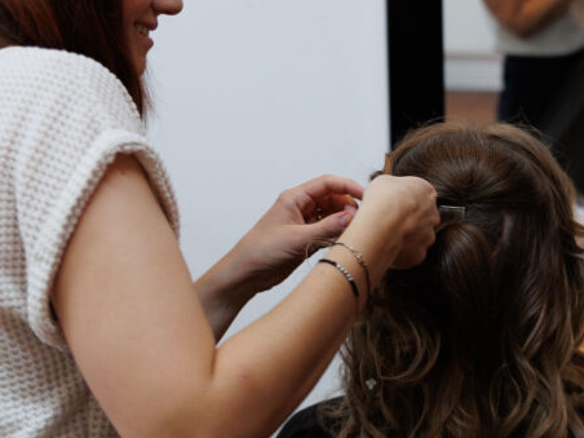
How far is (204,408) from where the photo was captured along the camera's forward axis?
0.89 m

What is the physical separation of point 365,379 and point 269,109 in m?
0.90

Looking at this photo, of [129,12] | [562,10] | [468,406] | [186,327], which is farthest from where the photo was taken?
[562,10]

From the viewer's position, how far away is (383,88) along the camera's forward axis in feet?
6.74

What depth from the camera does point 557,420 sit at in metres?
1.26

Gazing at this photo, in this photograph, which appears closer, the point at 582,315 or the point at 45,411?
the point at 45,411

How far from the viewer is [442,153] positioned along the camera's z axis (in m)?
1.27

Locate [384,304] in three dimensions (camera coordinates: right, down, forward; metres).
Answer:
(0.10, 0.09, 1.29)

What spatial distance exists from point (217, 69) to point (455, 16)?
1.47 ft

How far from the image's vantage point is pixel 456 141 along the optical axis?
128cm

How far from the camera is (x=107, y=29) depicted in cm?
105

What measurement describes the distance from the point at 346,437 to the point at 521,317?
0.25 meters

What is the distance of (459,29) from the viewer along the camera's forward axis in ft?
6.87

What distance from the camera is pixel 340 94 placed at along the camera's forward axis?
2.09 metres

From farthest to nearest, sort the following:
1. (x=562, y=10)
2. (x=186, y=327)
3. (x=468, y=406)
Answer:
(x=562, y=10) → (x=468, y=406) → (x=186, y=327)

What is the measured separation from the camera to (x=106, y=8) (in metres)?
1.04

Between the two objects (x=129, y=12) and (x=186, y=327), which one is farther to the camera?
(x=129, y=12)

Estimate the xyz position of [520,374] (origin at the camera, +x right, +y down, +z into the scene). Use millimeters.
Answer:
(254, 174, 1282)

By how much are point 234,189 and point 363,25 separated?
16.3 inches

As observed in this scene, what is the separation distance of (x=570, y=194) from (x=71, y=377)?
0.61 meters

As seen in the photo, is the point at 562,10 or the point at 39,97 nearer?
the point at 39,97

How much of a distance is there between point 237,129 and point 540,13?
0.61m

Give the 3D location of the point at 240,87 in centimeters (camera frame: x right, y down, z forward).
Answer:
(-9, -24, 216)
